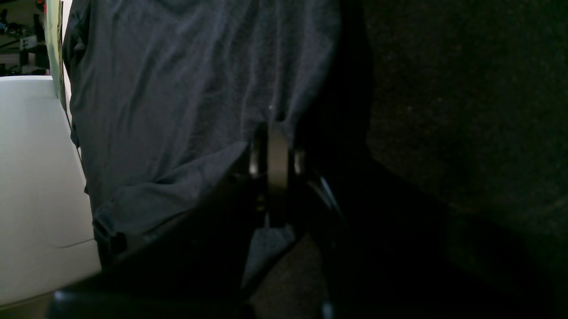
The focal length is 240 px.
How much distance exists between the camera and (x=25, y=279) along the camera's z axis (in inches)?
21.42

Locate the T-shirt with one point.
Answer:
[177, 89]
